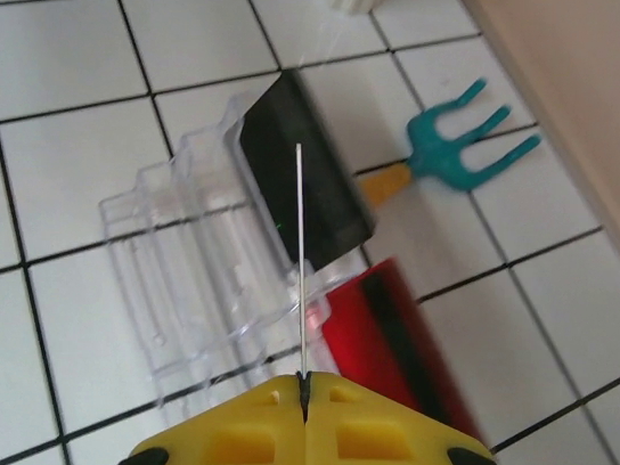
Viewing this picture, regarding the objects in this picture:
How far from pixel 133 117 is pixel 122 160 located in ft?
0.11

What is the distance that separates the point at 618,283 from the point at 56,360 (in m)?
0.39

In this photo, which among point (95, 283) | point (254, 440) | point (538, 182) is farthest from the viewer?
point (538, 182)

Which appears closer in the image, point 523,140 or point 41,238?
point 41,238

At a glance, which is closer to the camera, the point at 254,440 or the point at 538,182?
the point at 254,440

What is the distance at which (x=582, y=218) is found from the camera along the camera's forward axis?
36.0 cm

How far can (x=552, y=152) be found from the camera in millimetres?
379

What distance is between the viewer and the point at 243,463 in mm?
70

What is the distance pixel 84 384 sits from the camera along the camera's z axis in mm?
238

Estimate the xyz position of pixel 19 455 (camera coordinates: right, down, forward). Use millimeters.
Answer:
(-146, 112, 219)

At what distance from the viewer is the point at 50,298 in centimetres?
25.0

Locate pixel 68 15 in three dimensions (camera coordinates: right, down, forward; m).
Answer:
(-0.177, -0.159, 0.323)

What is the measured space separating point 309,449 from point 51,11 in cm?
37.3

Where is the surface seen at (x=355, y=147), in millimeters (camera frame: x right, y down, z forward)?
(33, -63, 336)

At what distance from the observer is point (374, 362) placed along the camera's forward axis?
0.18 metres

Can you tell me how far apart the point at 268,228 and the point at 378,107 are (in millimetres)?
189

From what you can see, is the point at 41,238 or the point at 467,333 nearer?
the point at 41,238

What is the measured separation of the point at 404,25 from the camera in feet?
1.30

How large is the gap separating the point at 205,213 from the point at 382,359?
157 millimetres

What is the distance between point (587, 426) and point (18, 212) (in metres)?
0.38

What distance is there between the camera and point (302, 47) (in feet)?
1.19

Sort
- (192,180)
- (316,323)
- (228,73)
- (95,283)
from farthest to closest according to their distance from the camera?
1. (228,73)
2. (192,180)
3. (95,283)
4. (316,323)

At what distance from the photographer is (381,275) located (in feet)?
0.60
